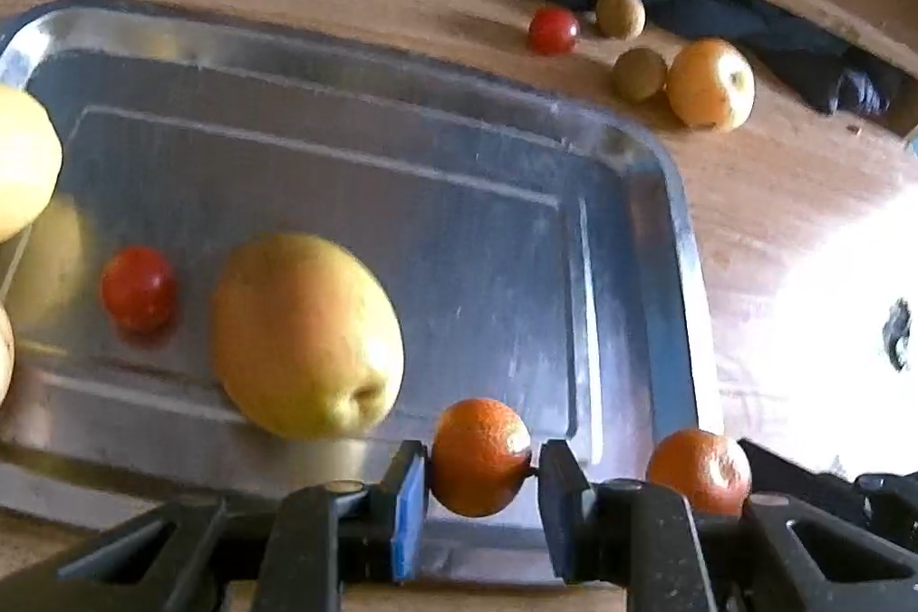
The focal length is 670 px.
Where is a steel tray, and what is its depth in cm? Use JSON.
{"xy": [333, 102], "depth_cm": 25.7}
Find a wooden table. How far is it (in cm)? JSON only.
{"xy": [795, 229], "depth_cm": 31.3}
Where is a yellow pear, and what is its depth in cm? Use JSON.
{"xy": [305, 335], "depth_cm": 15.7}
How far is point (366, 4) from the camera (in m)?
0.297
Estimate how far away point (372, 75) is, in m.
0.261
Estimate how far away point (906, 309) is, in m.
0.315
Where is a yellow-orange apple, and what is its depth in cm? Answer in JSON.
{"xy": [710, 84], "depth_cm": 29.6}
